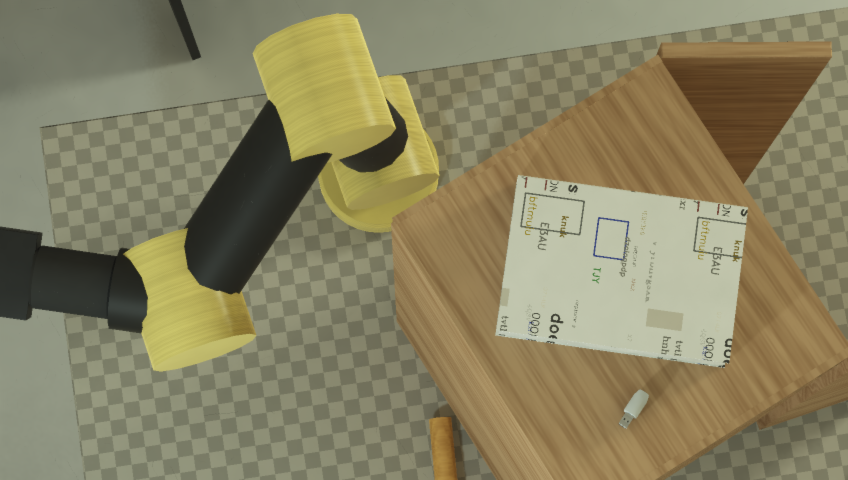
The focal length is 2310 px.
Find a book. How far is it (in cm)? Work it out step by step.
Location: (622, 271)
Opposite edges: (506, 255), (737, 287)
Apparent span = sqrt((737 - 506)^2 + (287 - 255)^2) = 233 px
Physical span: about 19.8 cm
Distance = focal length * physical span / apparent span = 2310 * 19.8 / 233 = 196.3 cm
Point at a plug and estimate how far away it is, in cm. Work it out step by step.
Location: (634, 408)
Opposite edges: (622, 425), (644, 392)
Apparent span = sqrt((644 - 622)^2 + (425 - 392)^2) = 40 px
Physical span: about 3.4 cm
Distance = focal length * physical span / apparent span = 2310 * 3.4 / 40 = 196.3 cm
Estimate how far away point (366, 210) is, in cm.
258.3
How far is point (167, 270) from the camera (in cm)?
219.0
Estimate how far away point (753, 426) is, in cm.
257.6
